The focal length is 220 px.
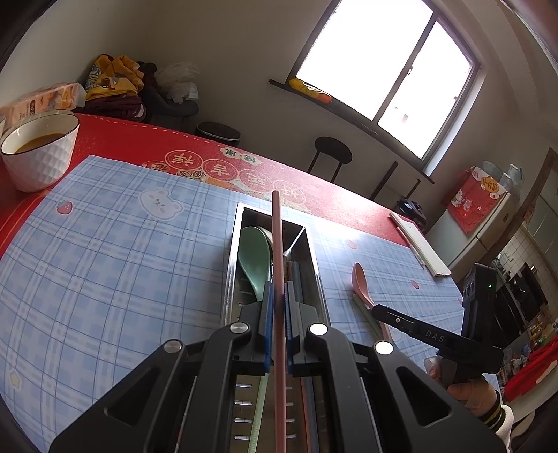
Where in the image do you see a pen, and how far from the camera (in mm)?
(415,251), 503 mm

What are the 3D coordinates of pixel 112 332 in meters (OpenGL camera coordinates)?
(-0.132, -0.080, -0.120)

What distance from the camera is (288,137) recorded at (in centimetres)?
116.4

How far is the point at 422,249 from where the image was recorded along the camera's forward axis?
1.755 ft

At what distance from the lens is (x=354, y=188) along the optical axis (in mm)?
1467

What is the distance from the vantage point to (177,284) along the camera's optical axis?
184mm

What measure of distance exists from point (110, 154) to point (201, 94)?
0.882 metres

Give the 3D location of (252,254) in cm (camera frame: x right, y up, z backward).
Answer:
(-2.7, -2.5, -22.9)

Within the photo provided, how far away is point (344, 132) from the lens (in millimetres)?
1183

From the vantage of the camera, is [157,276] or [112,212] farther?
[112,212]

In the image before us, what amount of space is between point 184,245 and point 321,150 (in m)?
1.135

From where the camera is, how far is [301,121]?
3.630 feet

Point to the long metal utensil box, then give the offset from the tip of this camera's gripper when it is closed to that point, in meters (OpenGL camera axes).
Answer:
[230, 265], offset (-0.039, 0.006, -0.048)

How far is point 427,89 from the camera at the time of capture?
43.24 inches

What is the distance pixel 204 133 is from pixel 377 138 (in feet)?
3.512

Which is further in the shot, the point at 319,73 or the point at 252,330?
the point at 319,73

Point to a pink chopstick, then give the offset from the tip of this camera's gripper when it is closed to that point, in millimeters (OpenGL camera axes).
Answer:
[277, 244], offset (0, 27, 3)

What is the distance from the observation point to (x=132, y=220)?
0.687ft

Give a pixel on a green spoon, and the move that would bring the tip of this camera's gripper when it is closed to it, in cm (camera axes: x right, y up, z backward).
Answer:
(255,258), offset (-2.3, 0.7, -9.6)

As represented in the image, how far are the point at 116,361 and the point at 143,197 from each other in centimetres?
20.6

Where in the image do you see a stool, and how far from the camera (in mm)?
(331,150), 1170 mm

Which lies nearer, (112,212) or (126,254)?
(126,254)
